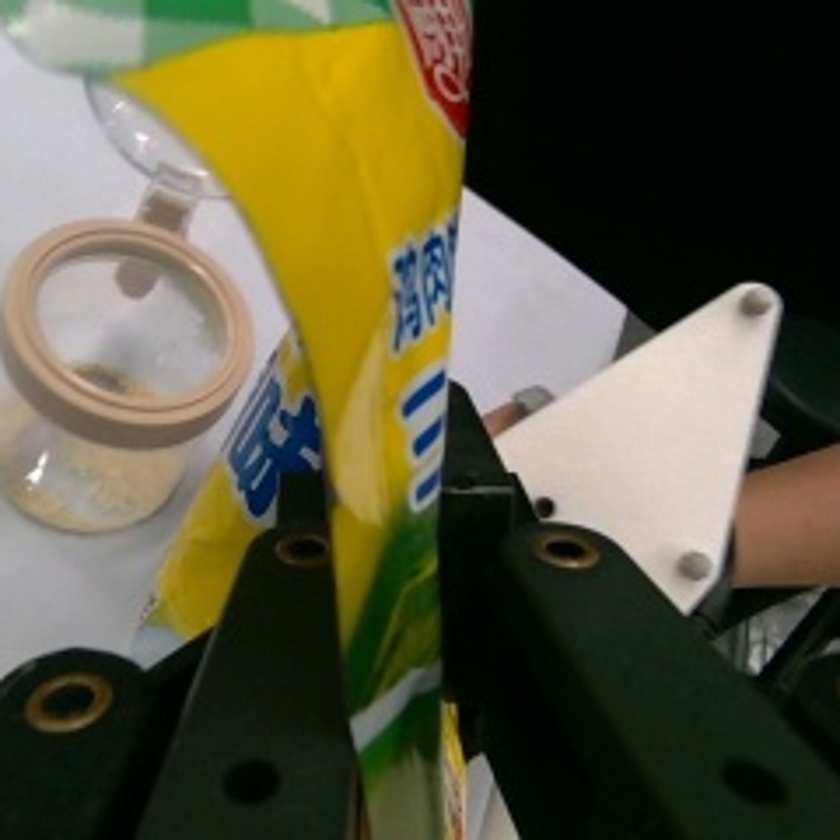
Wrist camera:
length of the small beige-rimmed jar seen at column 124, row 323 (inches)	4.9
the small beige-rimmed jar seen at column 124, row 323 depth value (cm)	28.0
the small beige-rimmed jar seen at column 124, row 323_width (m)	0.072
